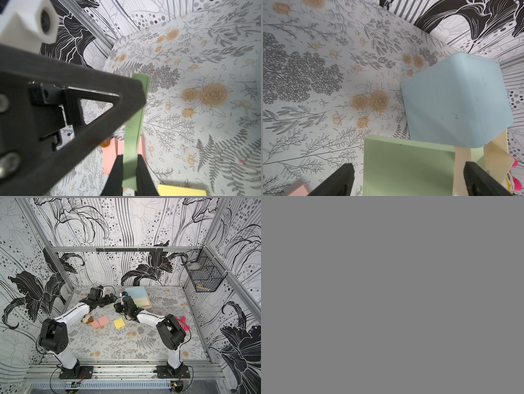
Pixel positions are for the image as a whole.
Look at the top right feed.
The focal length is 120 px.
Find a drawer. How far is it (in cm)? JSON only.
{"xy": [455, 102], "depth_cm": 17.6}
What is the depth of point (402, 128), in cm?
28.5
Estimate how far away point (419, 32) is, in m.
0.39
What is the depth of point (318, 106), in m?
0.20
